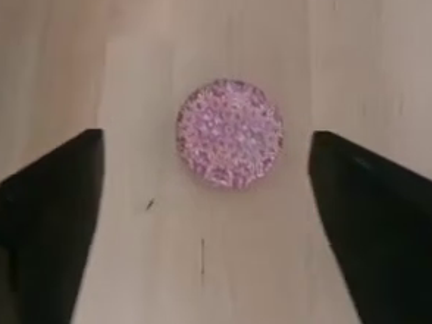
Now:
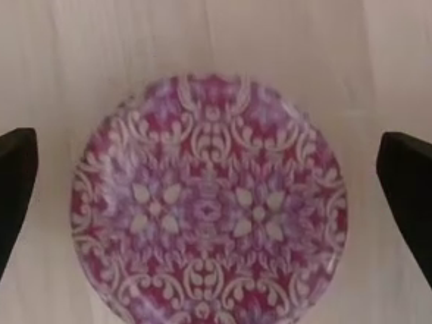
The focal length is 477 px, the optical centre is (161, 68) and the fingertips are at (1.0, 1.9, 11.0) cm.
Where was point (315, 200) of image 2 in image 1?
[271, 132]
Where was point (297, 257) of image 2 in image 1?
[261, 152]
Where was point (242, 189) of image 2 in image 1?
[244, 124]
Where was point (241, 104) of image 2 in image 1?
[248, 93]
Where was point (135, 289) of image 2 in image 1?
[197, 152]
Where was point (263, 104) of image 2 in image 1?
[256, 94]
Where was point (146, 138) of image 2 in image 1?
[211, 98]
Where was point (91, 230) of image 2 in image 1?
[184, 127]
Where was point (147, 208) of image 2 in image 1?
[207, 123]
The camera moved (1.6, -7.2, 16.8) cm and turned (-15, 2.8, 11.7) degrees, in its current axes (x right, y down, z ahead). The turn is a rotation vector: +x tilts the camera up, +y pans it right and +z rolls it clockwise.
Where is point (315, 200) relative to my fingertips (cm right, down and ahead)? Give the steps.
Match in image 1: (271, 132)
Lens distortion: small
With the camera's turn undone = (271, 132) rotated by (15, -2.8, -11.7) degrees = (245, -14)
Shift in y = -14 - 200 = -214 px
Pixels from centre = -14 - 68 = -82 px
Depth = (focal length · move down - pixels from centre · move ahead) / shift = (477 · (-7.2) - (-82) · 16.8) / (-214) = (-3434.4 - (-1377.6)) / (-214) = -2056.8 / (-214) = 9.6 cm
Right of the camera = (x - centre x) · depth / focal length = (315 - 161) · 9.6 / 477 = 3.1 cm
Down from the camera = (y - centre y) · depth / focal length = (200 - 68) · 9.6 / 477 = 2.7 cm
From the fingertips = (right, down, depth) - fingertips = (3.1, 2.7, 9.6) - (1.0, 1.9, 11.0) = (2.1, 0.8, -1.4) cm
Between the fingers? maybe
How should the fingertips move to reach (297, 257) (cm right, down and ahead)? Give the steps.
Match in image 1: (261, 152)
Lens distortion: small
With the camera's turn undone = (261, 152) rotated by (15, -2.8, -11.7) degrees = (238, 7)
Shift in y = 7 - 257 = -250 px
Pixels from centre = 7 - 68 = -61 px
Depth = (focal length · move down - pixels from centre · move ahead) / shift = (477 · (-7.2) - (-61) · 16.8) / (-250) = (-3434.4 - (-1024.8)) / (-250) = -2409.6 / (-250) = 9.6 cm
Right of the camera = (x - centre x) · depth / focal length = (297 - 161) · 9.6 / 477 = 2.7 cm
Down from the camera = (y - centre y) · depth / focal length = (257 - 68) · 9.6 / 477 = 3.8 cm
From the fingertips = (right, down, depth) - fingertips = (2.7, 3.8, 9.6) - (1.0, 1.9, 11.0) = (1.7, 1.9, -1.4) cm
Between the fingers? maybe
